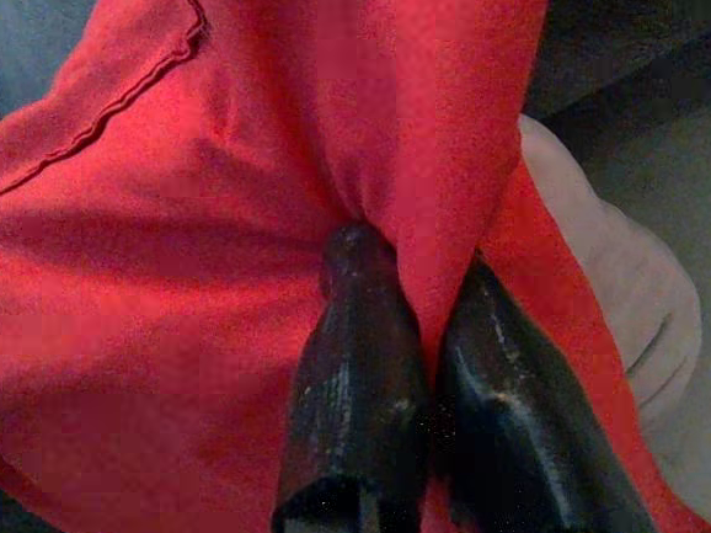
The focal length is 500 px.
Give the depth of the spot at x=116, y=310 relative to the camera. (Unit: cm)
10.7 centimetres.
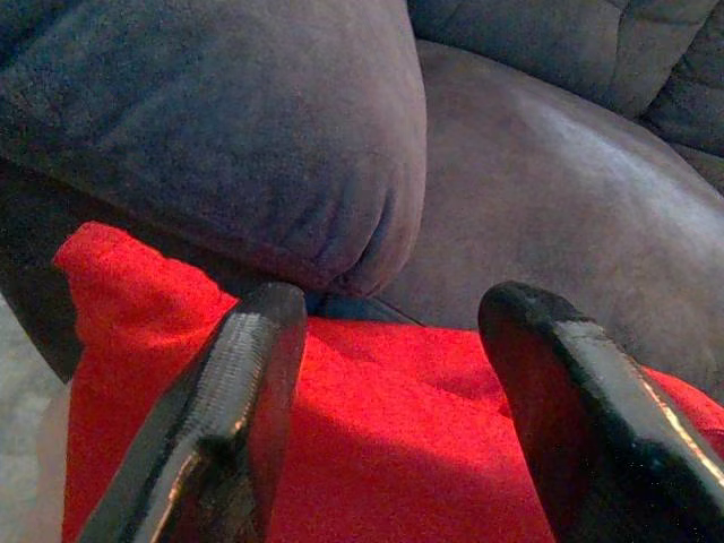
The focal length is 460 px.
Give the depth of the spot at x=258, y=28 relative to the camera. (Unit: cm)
17.3 centimetres.
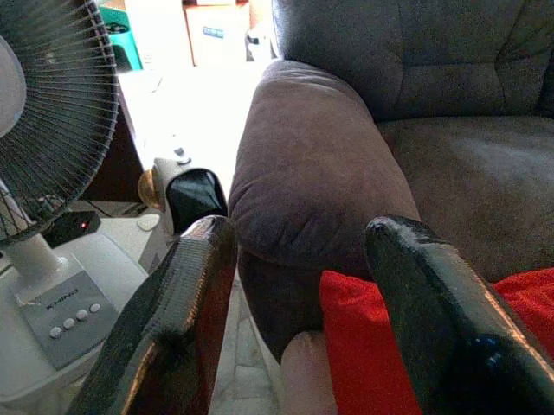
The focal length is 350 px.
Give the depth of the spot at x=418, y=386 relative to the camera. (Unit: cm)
7.4 centimetres.
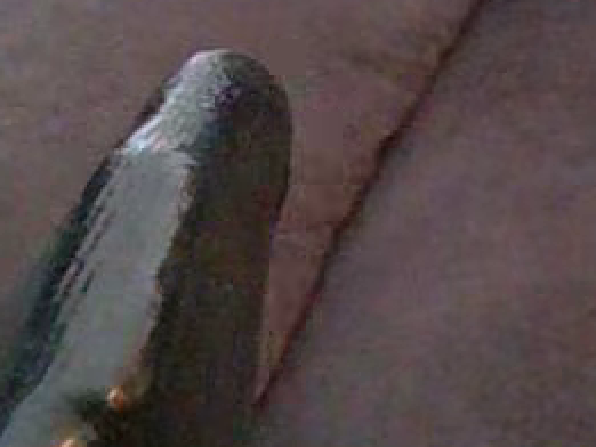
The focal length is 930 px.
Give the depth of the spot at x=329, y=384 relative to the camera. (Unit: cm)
42.0 centimetres.
